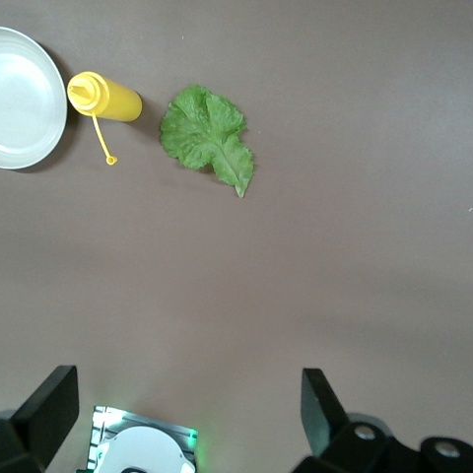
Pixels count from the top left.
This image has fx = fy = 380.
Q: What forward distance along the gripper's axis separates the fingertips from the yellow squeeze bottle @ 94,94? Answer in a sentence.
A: The approach-axis offset between the TCP and the yellow squeeze bottle @ 94,94 is 27.9 cm.
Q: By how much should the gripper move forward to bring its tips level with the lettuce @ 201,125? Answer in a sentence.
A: Moving straight along its axis, the tool tip reaches the level of the lettuce @ 201,125 after 40.8 cm.
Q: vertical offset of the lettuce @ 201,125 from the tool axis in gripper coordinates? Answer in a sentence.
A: The gripper's vertical error to the lettuce @ 201,125, expressed in its own frame, is 17.6 cm up.
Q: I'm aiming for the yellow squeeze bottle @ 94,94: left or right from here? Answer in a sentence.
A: To bring the tool in line with the yellow squeeze bottle @ 94,94, nudge it left.
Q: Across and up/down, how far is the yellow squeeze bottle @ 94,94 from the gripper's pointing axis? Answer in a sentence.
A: Aligning the claw with the yellow squeeze bottle @ 94,94 in the gripper frame takes 12.3 cm to the left and 18.8 cm up.
